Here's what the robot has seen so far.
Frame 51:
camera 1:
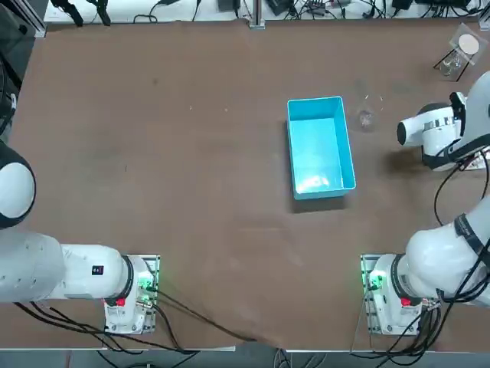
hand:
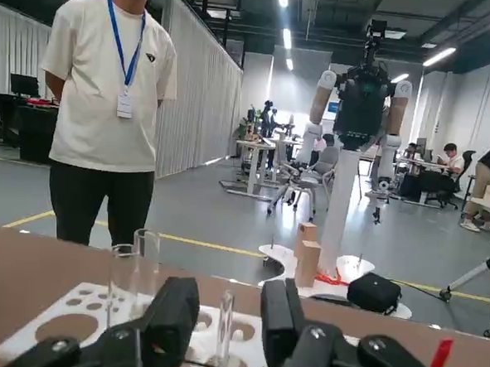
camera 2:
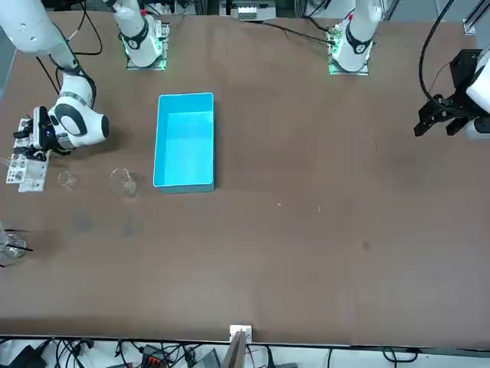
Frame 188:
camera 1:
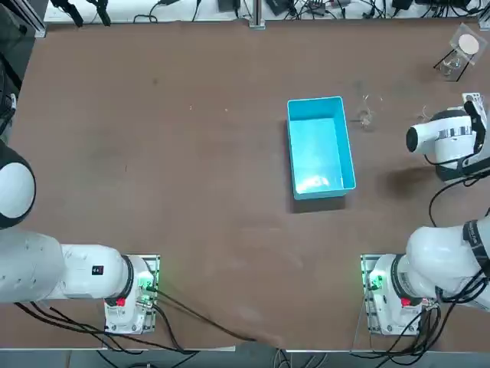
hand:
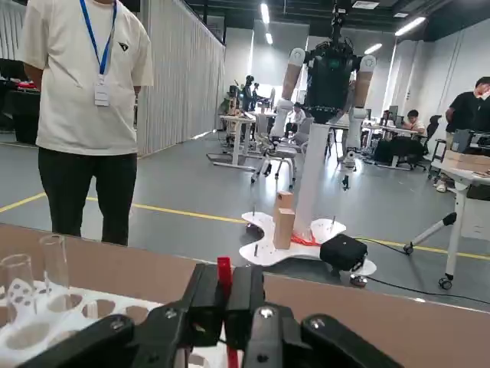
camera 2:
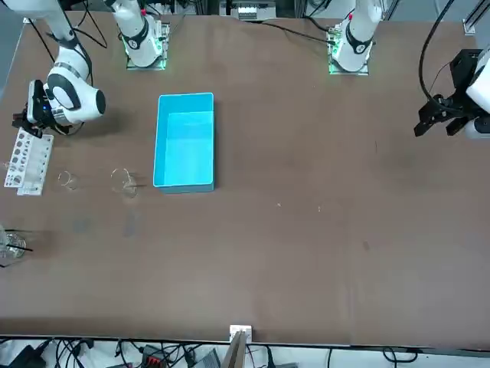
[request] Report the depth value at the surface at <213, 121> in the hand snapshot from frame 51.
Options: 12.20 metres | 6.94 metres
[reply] 6.94 metres
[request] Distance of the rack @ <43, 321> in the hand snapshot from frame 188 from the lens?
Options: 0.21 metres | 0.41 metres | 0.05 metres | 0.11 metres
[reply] 0.21 metres
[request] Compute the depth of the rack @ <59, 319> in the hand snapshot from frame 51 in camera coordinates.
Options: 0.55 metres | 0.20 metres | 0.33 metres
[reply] 0.33 metres
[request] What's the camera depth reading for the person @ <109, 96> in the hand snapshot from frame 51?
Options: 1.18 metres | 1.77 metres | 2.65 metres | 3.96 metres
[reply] 1.18 metres
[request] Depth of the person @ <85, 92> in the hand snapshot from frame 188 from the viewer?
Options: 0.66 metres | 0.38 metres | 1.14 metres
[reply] 1.14 metres
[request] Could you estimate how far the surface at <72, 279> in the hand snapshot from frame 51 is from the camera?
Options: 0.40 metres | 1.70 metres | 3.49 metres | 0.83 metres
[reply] 0.40 metres
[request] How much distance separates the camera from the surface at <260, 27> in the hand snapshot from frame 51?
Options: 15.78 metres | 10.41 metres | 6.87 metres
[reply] 6.87 metres
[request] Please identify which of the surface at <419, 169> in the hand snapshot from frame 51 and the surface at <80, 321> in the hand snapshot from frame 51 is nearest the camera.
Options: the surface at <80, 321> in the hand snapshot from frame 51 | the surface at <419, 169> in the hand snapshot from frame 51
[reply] the surface at <80, 321> in the hand snapshot from frame 51
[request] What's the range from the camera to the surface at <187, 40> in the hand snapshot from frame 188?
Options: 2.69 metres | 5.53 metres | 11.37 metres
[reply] 5.53 metres
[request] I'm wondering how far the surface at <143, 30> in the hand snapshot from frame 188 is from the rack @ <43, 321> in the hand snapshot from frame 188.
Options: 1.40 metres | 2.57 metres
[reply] 1.40 metres
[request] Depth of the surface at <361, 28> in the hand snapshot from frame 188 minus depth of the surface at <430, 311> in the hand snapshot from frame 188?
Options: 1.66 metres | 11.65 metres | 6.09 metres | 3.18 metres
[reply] 6.09 metres
